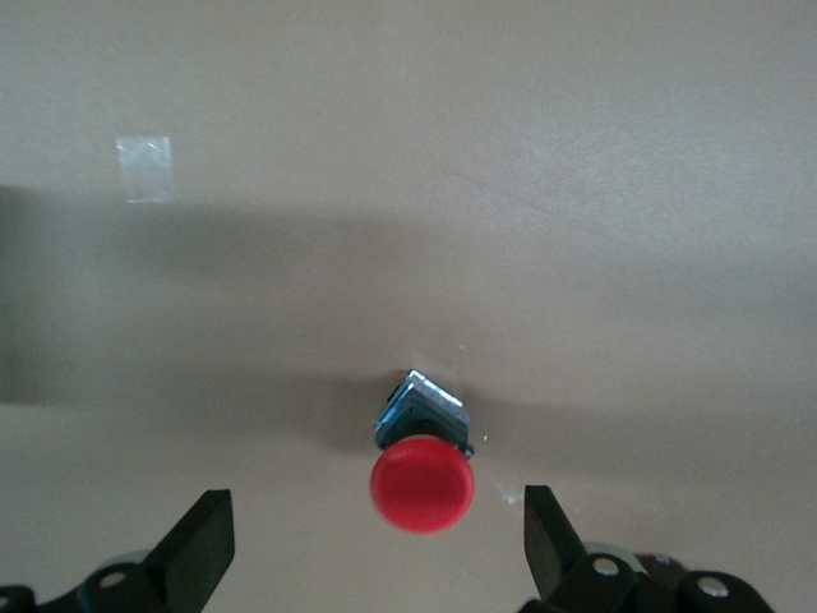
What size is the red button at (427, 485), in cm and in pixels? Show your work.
True span ≈ 3.8 cm
Edge pixels: (370, 485), (474, 485)
Span in the image = 474 - 370 = 104 px
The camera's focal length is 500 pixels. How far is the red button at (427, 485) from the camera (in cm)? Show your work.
Distance from the camera = focal length · true span / span in the image = 500 · 3.8 / 104 = 18.3 cm
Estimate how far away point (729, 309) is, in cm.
24.2
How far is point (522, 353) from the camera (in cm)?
24.8
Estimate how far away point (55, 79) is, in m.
0.222
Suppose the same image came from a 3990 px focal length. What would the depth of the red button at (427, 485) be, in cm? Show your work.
Distance from the camera = focal length · true span / span in the image = 3990 · 3.8 / 104 = 145.8 cm
